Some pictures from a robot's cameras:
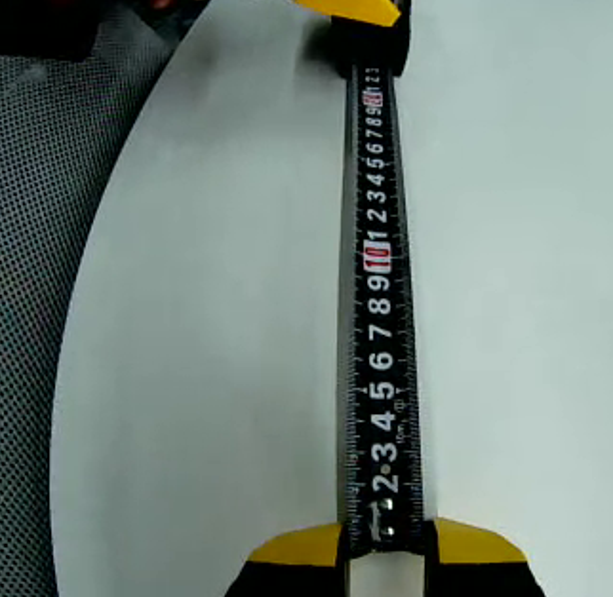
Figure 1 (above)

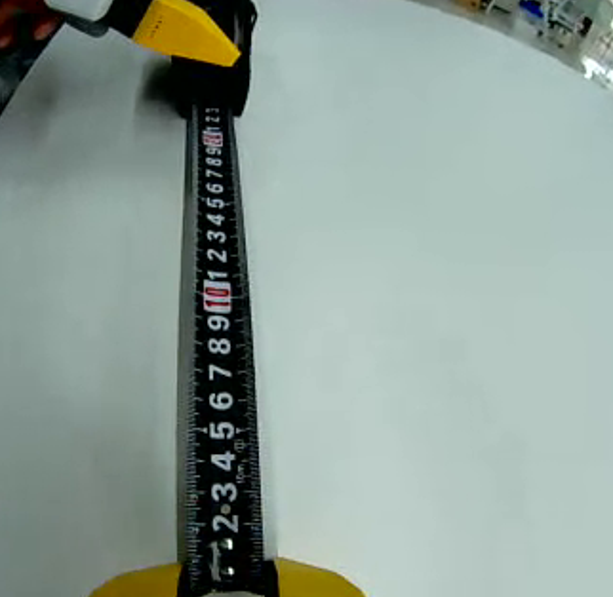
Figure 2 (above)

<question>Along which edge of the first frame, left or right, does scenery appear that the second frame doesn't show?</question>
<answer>left</answer>
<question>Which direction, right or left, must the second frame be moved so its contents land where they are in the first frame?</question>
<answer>right</answer>
